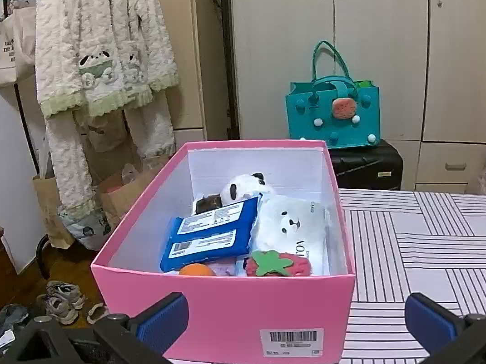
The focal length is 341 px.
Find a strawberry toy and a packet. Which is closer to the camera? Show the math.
Strawberry toy: pixel (277, 264), depth ≈ 30.8 cm
Packet: pixel (209, 236), depth ≈ 38.2 cm
Depths: 30.8 < 38.2
Closer: strawberry toy
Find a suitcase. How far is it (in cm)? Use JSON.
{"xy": [368, 166], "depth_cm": 107.2}
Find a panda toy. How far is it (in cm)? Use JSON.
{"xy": [243, 186], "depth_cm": 43.8}
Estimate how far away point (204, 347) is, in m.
0.272
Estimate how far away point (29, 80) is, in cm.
105.1
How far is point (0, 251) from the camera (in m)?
0.760
